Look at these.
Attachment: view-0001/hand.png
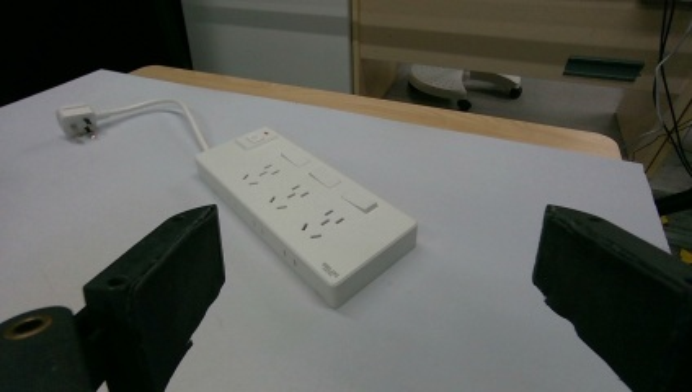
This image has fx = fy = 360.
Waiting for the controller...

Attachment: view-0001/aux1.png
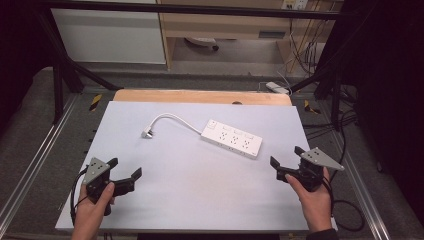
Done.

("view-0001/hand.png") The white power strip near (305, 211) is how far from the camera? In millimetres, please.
Roughly 278 millimetres from the viewpoint.
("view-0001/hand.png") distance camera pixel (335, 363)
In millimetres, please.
209 millimetres, roughly.
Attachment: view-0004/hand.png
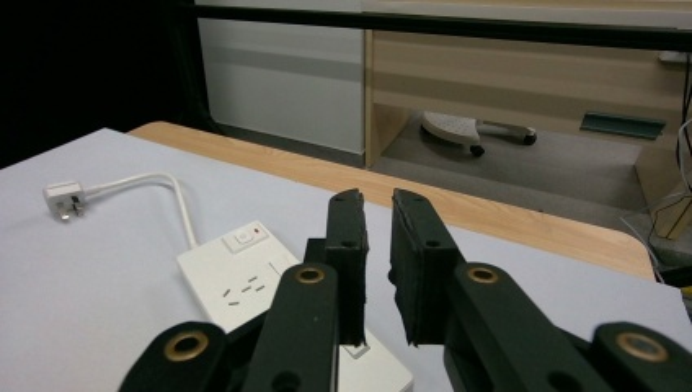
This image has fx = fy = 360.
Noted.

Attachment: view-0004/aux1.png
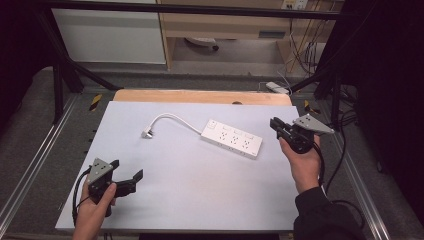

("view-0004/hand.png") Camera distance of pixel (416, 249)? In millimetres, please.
The camera is 77 millimetres from pixel (416, 249).
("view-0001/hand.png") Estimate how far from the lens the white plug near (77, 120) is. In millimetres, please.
I'd estimate 421 millimetres.
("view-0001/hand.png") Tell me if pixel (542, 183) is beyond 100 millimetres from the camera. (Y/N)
Y
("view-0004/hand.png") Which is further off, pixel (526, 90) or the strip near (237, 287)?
That would be pixel (526, 90).
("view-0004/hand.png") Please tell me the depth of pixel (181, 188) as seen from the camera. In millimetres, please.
Close to 457 millimetres.
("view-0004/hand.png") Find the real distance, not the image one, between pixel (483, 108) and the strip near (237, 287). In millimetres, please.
1290 millimetres
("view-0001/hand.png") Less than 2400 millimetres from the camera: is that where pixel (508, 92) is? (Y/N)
Y
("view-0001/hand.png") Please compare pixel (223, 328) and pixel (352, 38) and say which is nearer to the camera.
Pixel (223, 328) is closer to the camera.
